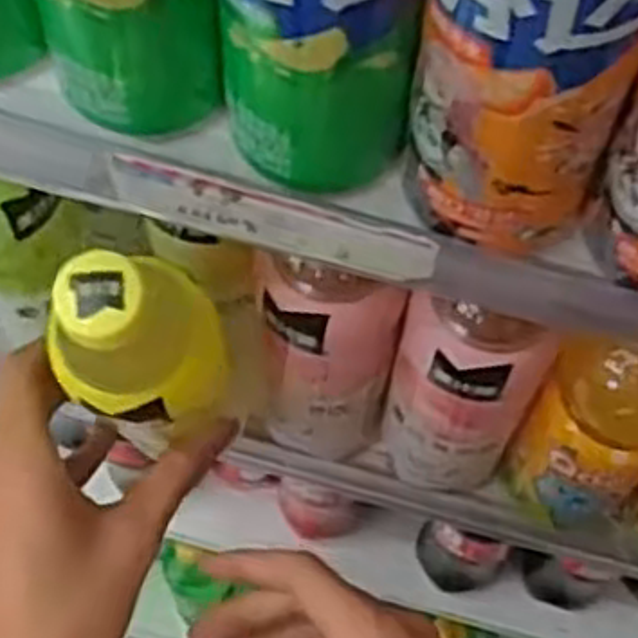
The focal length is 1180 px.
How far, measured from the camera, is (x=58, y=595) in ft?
1.41

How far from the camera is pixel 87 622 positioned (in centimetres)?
43.2

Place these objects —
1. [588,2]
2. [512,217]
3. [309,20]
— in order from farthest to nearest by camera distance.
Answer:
1. [512,217]
2. [309,20]
3. [588,2]

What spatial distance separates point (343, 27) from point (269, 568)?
21.2 cm

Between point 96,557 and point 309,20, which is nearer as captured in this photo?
point 309,20

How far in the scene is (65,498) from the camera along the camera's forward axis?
1.435ft

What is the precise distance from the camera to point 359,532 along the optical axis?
83.9 centimetres

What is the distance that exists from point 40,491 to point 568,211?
21.5cm

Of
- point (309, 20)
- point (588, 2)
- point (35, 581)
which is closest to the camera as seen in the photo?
point (588, 2)

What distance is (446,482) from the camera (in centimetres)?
54.8

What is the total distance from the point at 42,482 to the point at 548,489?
0.23 meters

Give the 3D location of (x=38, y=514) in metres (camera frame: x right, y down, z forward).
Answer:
(-0.102, 0.072, 0.427)

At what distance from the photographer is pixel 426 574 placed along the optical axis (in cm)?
84.6

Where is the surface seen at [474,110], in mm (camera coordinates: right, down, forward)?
(39, -52, 297)

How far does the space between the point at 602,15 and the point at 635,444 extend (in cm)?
24.1

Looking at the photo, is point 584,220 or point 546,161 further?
point 584,220

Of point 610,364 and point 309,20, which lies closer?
point 309,20

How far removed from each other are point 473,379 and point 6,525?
0.18 metres

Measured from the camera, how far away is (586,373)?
1.447 feet

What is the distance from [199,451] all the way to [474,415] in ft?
0.40

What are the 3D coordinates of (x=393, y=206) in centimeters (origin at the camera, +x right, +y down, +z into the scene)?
(2.3, -3.5, 36.7)

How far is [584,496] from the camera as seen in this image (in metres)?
0.52

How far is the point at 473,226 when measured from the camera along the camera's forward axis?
1.113 feet
